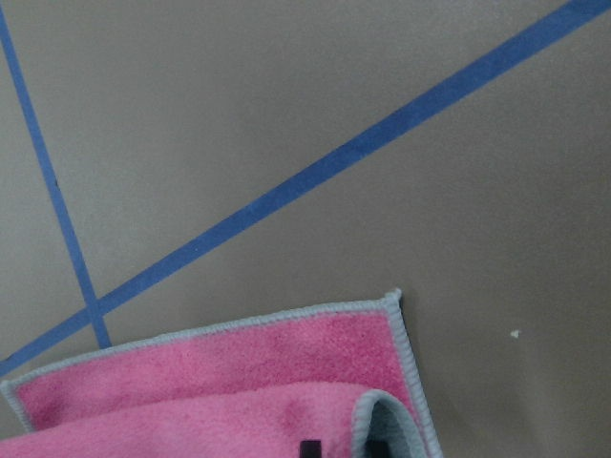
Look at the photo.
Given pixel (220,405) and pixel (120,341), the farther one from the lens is pixel (120,341).
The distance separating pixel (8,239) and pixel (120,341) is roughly 124 millimetres.
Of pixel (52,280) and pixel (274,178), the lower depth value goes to pixel (274,178).
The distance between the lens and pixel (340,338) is 189 millimetres.
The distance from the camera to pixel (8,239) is 302 millimetres.
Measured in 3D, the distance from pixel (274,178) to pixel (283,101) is 36 millimetres.
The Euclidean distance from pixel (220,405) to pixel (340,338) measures 61 millimetres.
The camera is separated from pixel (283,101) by 207 millimetres.
